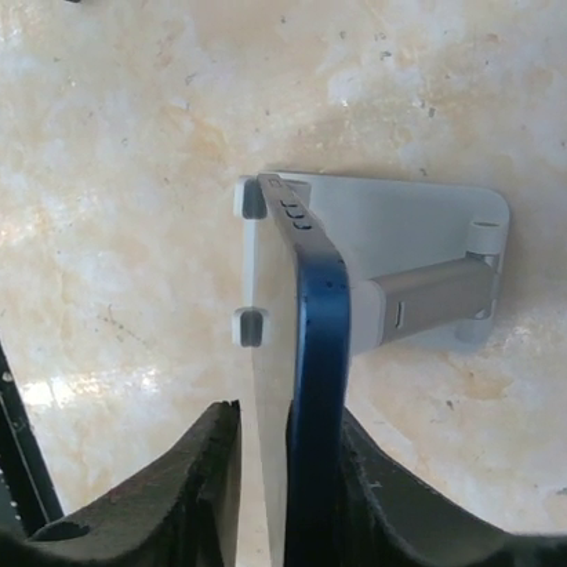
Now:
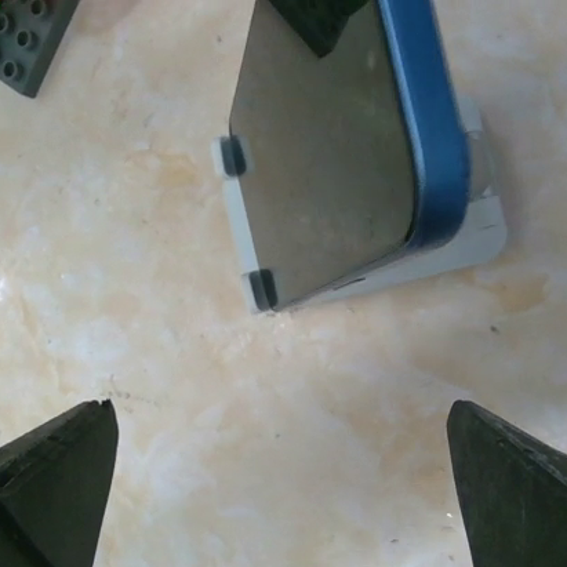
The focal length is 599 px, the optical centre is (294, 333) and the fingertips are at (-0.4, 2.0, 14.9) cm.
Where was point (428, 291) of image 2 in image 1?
[406, 350]
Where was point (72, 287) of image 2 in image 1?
[87, 212]
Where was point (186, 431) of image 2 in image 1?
[166, 375]
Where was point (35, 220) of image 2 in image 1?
[61, 133]
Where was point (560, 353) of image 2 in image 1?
[497, 444]
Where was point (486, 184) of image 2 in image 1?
[489, 286]
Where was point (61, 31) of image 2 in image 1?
out of view
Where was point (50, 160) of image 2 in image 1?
[86, 78]
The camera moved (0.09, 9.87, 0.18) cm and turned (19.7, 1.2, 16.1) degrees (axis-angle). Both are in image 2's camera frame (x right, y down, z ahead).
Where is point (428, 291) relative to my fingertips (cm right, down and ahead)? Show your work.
Same point in image 1: (406, 350)
Lens distortion: small
Corrected for the turn = (406, 350) rotated by (-19.7, -1.2, -16.1) degrees = (430, 530)
Parallax in y = 530 − 291 = 239 px
Pixels from centre = 530 − 333 = 197 px
Depth = (focal length × move down − pixels from centre × move ahead) ÷ parallax = (599 × 9.87 − 197 × 0.18) ÷ 239 = (5912.13 − 35.46) ÷ 239 = 5876.67 ÷ 239 = 24.6 cm
Right of the camera = (x − centre x) × depth ÷ focal length = (428 − 294) × 24.6 ÷ 599 = 5.5 cm
Down from the camera = (y − centre y) × depth ÷ focal length = (291 − 333) × 24.6 ÷ 599 = -1.7 cm
From the fingertips = (right, down, depth) − fingertips = (5.5, -1.7, 24.6) − (-0.4, 2.0, 14.9) = (5.9, -3.7, 9.7) cm
Between the fingers? no
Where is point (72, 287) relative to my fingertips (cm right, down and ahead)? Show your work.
Same point in image 1: (87, 212)
Lens distortion: small
Corrected for the turn = (87, 212) rotated by (-19.7, -1.2, -16.1) degrees = (75, 483)
Parallax in y = 483 − 287 = 196 px
Pixels from centre = 483 − 333 = 150 px
Depth = (focal length × move down − pixels from centre × move ahead) ÷ parallax = (599 × 9.87 − 150 × 0.18) ÷ 196 = (5912.13 − 27) ÷ 196 = 5885.13 ÷ 196 = 30.0 cm
Right of the camera = (x − centre x) × depth ÷ focal length = (72 − 294) × 30.0 ÷ 599 = -11.1 cm
Down from the camera = (y − centre y) × depth ÷ focal length = (287 − 333) × 30.0 ÷ 599 = -2.3 cm
From the fingertips = (right, down, depth) − fingertips = (-11.1, -2.3, 30.0) − (-0.4, 2.0, 14.9) = (-10.7, -4.3, 15.1) cm
Between the fingers? no
